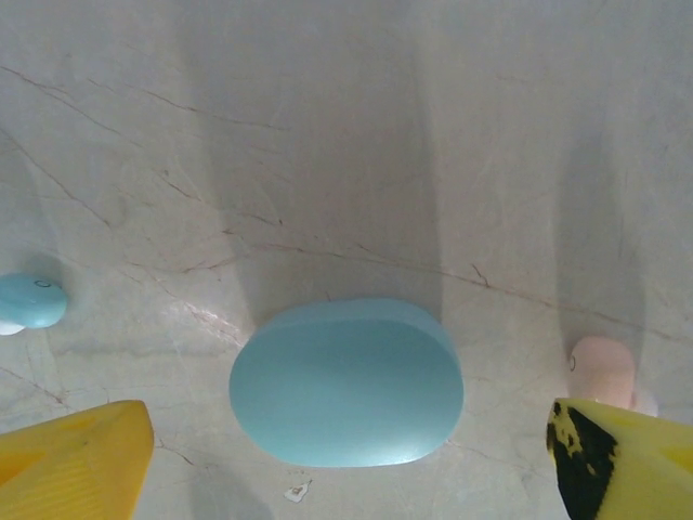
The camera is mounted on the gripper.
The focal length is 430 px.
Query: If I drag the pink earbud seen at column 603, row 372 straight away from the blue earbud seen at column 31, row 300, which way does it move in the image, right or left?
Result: Right.
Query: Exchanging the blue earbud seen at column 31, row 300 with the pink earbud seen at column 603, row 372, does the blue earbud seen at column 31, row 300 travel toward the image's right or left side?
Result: Right.
